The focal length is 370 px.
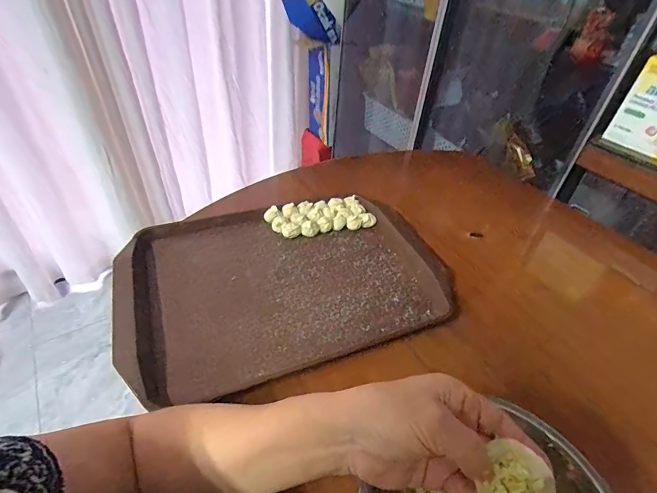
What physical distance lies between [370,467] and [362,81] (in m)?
1.537

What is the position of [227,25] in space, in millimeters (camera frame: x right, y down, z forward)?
(-419, -922, 1532)

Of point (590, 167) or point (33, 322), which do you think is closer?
point (590, 167)

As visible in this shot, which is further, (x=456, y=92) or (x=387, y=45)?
(x=387, y=45)

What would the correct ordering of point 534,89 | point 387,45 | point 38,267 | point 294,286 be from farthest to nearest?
point 38,267, point 387,45, point 534,89, point 294,286

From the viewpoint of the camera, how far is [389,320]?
18.92 inches

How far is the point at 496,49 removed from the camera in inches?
41.02

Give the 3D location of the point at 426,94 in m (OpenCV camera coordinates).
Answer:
(0.294, -0.455, 1.106)

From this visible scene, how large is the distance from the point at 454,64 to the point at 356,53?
59.4 cm

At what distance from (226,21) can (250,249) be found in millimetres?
1380

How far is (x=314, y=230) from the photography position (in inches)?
23.34

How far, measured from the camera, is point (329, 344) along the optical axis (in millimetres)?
445

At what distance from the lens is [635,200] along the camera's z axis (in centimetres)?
71.5

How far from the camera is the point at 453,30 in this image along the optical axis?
1001mm

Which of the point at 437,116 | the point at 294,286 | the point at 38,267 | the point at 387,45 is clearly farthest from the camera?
the point at 38,267

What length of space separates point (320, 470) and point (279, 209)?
1.411 feet

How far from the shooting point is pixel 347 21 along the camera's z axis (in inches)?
55.85

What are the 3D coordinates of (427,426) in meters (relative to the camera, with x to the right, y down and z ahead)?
(0.061, 0.112, 0.228)

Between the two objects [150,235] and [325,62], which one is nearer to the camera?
[150,235]

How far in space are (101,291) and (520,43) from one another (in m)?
1.757

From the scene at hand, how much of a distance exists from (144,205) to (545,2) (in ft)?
5.094

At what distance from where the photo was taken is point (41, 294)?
1568 mm

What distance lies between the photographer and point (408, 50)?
143.2 centimetres
